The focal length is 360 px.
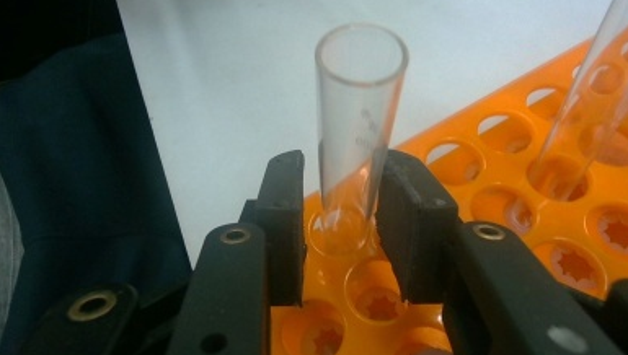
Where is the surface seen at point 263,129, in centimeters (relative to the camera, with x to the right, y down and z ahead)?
(-2.9, -2.8, 20.8)

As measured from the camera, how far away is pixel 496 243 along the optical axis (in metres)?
0.068

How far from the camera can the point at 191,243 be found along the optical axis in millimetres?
175

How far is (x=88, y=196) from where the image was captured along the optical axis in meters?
0.258

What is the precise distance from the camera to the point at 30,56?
1213 mm

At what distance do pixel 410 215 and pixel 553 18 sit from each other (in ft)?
0.716

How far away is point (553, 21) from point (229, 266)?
0.821 feet

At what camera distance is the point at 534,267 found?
0.201 feet

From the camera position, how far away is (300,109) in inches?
8.32

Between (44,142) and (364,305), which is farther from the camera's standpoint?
(44,142)

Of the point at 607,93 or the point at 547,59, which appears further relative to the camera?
the point at 547,59

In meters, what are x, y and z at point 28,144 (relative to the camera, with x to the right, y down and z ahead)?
(-0.225, -0.026, 0.279)

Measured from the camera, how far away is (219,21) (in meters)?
0.275

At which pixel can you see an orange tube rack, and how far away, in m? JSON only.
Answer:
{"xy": [503, 194], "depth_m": 0.113}

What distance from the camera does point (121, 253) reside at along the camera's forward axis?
24.8cm

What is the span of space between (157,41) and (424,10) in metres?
0.199

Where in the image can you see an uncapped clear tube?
(359,95)

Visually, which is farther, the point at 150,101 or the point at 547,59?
the point at 150,101

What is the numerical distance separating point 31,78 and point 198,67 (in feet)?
0.646
